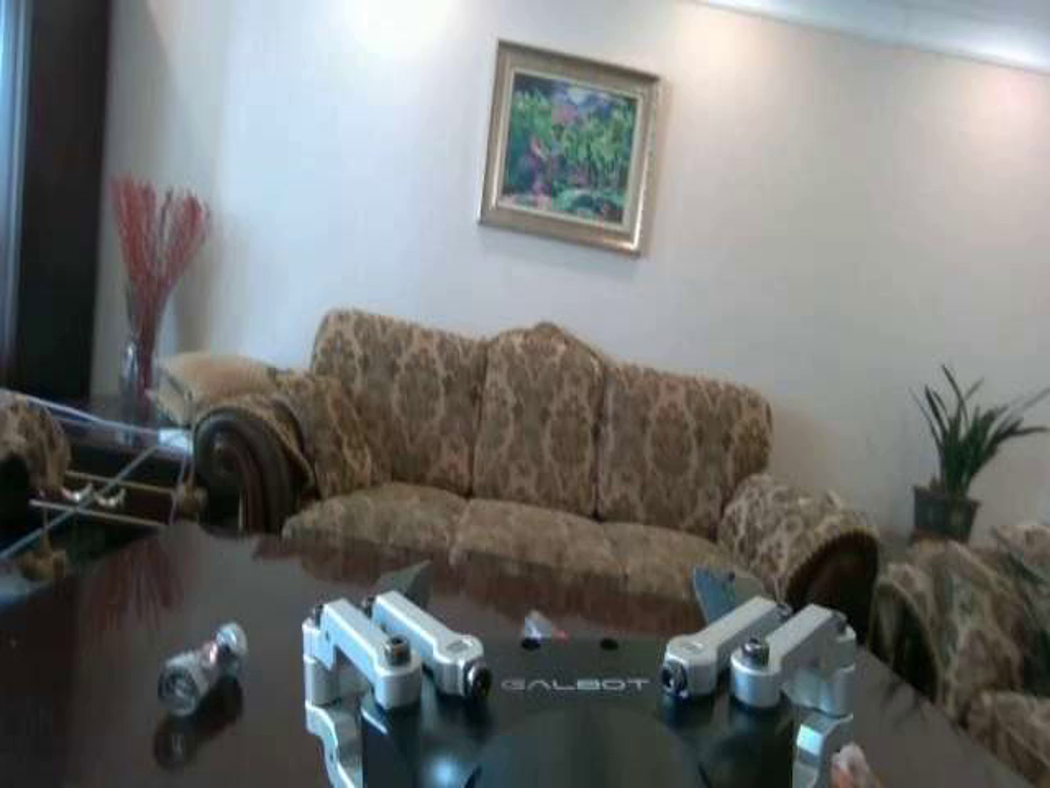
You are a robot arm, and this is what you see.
Find the true width of the gilt-framed landscape painting.
a: 1.4 ft
b: 2.7 ft
b
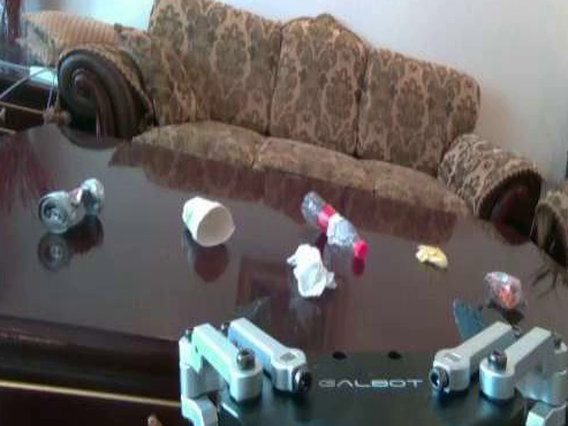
Find the true width of the crumpled tissue.
a: 0.2 ft
b: 0.4 ft
a
